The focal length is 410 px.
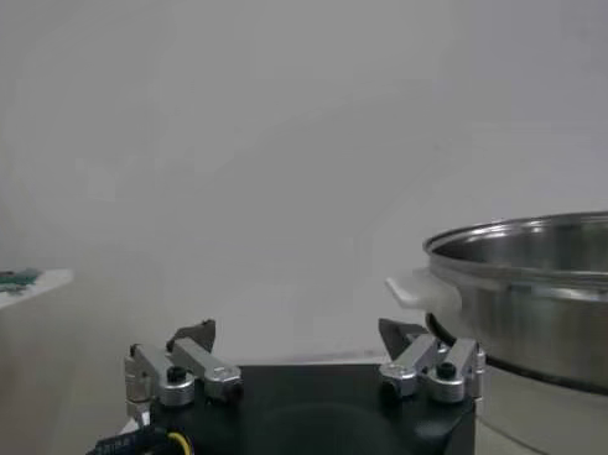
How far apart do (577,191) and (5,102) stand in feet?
3.12

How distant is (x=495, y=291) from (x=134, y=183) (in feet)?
1.91

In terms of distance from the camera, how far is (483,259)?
465 millimetres

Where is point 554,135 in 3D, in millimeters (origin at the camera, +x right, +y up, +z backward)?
(381, 141, -645)

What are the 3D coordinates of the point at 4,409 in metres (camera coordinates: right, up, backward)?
(-0.577, -0.351, -0.735)

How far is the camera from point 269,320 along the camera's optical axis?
69.6cm

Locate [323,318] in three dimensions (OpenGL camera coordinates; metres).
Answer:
(0.032, -0.154, -0.692)

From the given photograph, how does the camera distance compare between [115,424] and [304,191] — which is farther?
[115,424]

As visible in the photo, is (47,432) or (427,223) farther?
(47,432)

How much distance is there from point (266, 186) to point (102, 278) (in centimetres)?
33.7

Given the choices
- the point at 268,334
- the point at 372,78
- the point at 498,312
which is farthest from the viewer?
the point at 268,334

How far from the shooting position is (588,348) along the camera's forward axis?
25.4 cm

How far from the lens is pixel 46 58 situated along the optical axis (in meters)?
0.65

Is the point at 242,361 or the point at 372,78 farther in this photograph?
the point at 242,361

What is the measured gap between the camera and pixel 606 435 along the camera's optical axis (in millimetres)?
263

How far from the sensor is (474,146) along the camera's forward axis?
0.65m

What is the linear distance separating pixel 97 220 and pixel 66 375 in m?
0.30

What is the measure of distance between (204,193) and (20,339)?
45.1cm

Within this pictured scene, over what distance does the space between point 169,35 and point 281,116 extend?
8.84 inches

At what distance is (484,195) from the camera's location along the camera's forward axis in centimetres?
65.8

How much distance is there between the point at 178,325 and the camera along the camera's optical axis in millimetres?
702

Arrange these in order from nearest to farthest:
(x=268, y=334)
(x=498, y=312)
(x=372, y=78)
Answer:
(x=498, y=312) → (x=372, y=78) → (x=268, y=334)

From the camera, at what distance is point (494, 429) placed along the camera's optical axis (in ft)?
1.04
